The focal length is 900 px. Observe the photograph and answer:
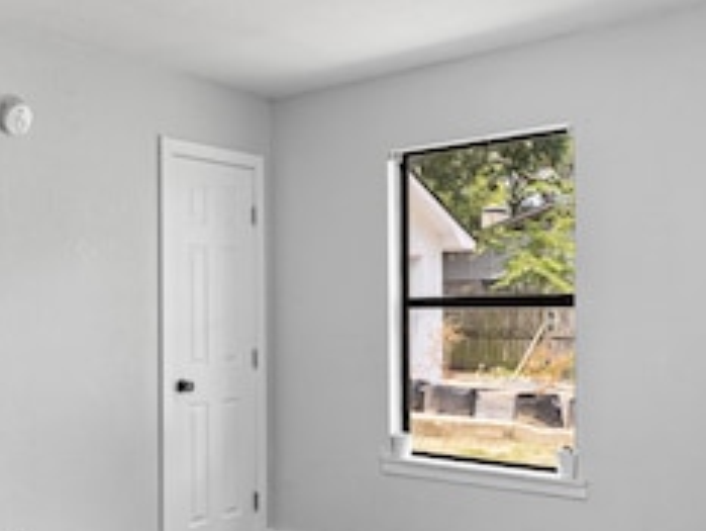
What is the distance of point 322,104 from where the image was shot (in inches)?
194

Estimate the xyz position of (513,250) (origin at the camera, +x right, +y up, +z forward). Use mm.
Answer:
(717, 58, 4412)

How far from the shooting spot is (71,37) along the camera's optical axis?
3872 mm

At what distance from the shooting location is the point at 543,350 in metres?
4.29

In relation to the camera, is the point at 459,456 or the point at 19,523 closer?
the point at 19,523

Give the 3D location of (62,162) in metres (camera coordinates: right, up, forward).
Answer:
(-1.28, 0.45, 3.84)

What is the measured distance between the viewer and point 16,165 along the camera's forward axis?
3.64 m

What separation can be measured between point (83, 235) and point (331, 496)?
1.94 meters

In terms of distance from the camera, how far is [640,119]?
399 centimetres

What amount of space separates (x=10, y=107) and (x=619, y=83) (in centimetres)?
251

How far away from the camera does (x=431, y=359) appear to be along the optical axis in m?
4.65

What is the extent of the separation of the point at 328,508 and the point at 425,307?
1.18 m

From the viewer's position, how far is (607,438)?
399 cm

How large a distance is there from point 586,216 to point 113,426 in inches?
89.8

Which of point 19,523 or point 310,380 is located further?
point 310,380

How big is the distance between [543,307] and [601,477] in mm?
788

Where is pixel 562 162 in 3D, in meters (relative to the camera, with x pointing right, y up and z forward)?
(0.90, 0.45, 4.29)

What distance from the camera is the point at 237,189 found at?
4.83 m

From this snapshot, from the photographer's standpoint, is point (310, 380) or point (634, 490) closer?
point (634, 490)

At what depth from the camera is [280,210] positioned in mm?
5043

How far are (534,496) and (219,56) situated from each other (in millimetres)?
2458
